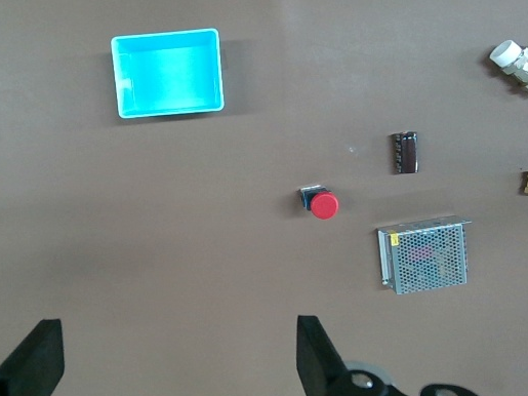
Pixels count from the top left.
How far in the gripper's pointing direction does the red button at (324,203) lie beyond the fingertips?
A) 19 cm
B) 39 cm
B
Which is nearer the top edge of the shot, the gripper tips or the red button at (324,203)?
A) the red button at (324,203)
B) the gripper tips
A
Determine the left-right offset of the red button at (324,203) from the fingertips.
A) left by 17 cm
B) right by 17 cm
B
